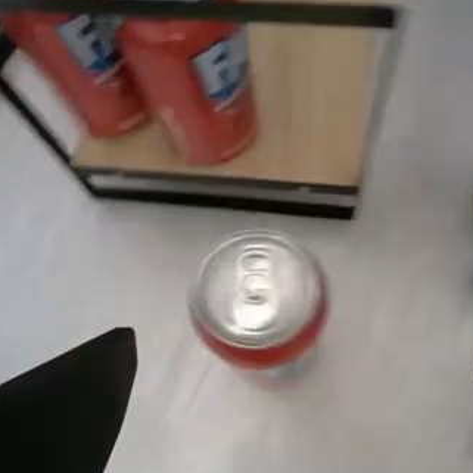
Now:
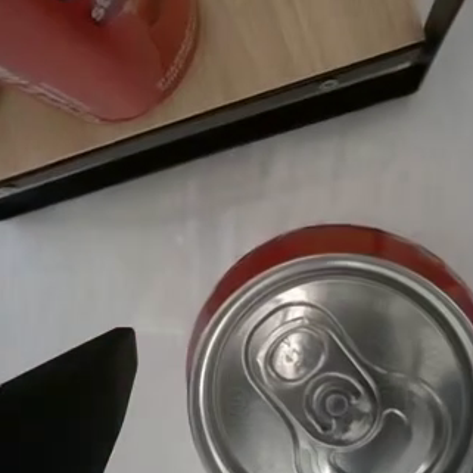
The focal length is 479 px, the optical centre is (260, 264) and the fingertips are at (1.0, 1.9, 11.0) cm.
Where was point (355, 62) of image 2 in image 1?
[319, 184]
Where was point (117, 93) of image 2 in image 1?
[202, 149]
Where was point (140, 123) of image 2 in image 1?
[204, 170]
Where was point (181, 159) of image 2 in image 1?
[214, 205]
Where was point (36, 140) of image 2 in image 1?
[147, 158]
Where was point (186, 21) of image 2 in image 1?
[248, 130]
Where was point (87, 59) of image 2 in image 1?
[202, 126]
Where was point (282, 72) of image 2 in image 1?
[283, 174]
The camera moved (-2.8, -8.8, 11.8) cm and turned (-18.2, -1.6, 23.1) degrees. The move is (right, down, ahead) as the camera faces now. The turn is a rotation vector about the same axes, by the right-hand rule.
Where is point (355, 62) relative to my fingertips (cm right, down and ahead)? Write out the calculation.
Match in image 1: (319, 184)
Lens distortion: small
Corrected for the turn = (319, 184) rotated by (18.2, 1.6, -23.1) degrees = (267, -6)
Parallax in x = 267 - 355 = -88 px
Pixels from centre = 267 - 260 = 7 px
Depth = (focal length * move right - pixels from centre * move ahead) / parallax = (479 * (-2.8) - 7 * 11.8) / (-88) = (-1341.2 - 82.6) / (-88) = -1423.8 / (-88) = 16.2 cm
Right of the camera = (x - centre x) * depth / focal length = (355 - 260) * 16.2 / 479 = 3.2 cm
Down from the camera = (y - centre y) * depth / focal length = (62 - 264) * 16.2 / 479 = -6.8 cm
From the fingertips = (right, down, depth) - fingertips = (3.2, -6.8, 16.2) - (1.0, 1.9, 11.0) = (2.2, -8.7, 5.2) cm
Between the fingers? no
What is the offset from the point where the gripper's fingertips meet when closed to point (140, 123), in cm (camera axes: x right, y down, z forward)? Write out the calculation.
Match in image 1: (204, 170)
Lens distortion: small
Corrected for the turn = (204, 170) rotated by (18.2, 1.6, -23.1) degrees = (143, 33)
Parallax in y = 33 - 123 = -90 px
Pixels from centre = 33 - 264 = -231 px
Depth = (focal length * move down - pixels from centre * move ahead) / parallax = (479 * (-8.8) - (-231) * 11.8) / (-90) = (-4215.2 - (-2725.8)) / (-90) = -1489.4 / (-90) = 16.5 cm
Right of the camera = (x - centre x) * depth / focal length = (140 - 260) * 16.5 / 479 = -4.1 cm
Down from the camera = (y - centre y) * depth / focal length = (123 - 264) * 16.5 / 479 = -4.9 cm
From the fingertips = (right, down, depth) - fingertips = (-4.1, -4.9, 16.5) - (1.0, 1.9, 11.0) = (-5.1, -6.8, 5.5) cm
Between the fingers? no
